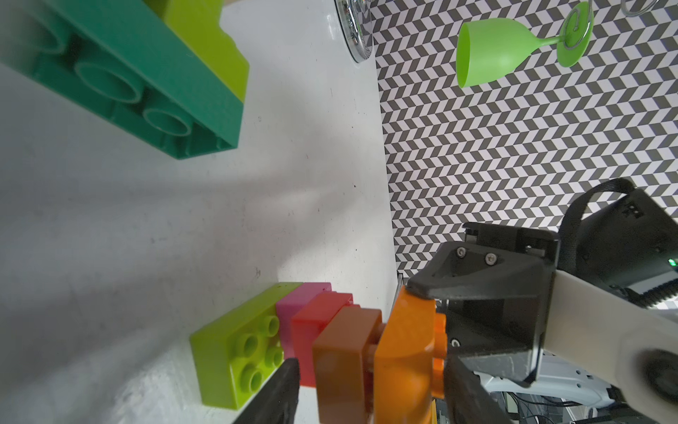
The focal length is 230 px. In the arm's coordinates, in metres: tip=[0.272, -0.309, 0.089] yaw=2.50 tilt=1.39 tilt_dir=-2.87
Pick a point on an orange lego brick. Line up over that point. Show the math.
Orange lego brick: pixel (410, 354)
Spot straight below the gripper: (257, 359)
Offset right in the image ≈ -0.012 m (measured parallel to the ground, though from here the point appears right of the landing spot)
Offset up in the image ≈ 0.004 m
Image right, in the arm's axes = (cos(yaw), sin(yaw)) = (cos(2.50), sin(2.50)) = (-0.801, 0.598)
Image up, in the arm's axes = (-sin(yaw), cos(yaw)) = (-0.598, -0.801)
Move = offset right × image right + offset up × image up = -0.012 × (-0.801, 0.598) + 0.004 × (-0.598, -0.801) = (0.007, -0.010) m
Goal = tip + move = (0.272, -0.309) + (0.007, -0.010) = (0.279, -0.319) m
Distance to move = √(0.007² + (-0.010)²) = 0.012 m
Already lined up (within 0.02 m)? 0.012 < 0.02, so yes
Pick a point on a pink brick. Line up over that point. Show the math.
Pink brick: pixel (295, 301)
Spot straight below the gripper: (257, 359)
Offset right in the image ≈ 0.013 m
Offset up in the image ≈ 0.026 m
Image right, in the arm's axes = (cos(yaw), sin(yaw)) = (cos(2.50), sin(2.50)) = (-0.801, 0.598)
Image up, in the arm's axes = (-sin(yaw), cos(yaw)) = (-0.598, -0.801)
Move = offset right × image right + offset up × image up = 0.013 × (-0.801, 0.598) + 0.026 × (-0.598, -0.801) = (-0.026, -0.013) m
Goal = tip + move = (0.272, -0.309) + (-0.026, -0.013) = (0.246, -0.322) m
Distance to move = √((-0.026)² + (-0.013)²) = 0.029 m
Already lined up (within 0.02 m)? 0.029 ≥ 0.02, so no
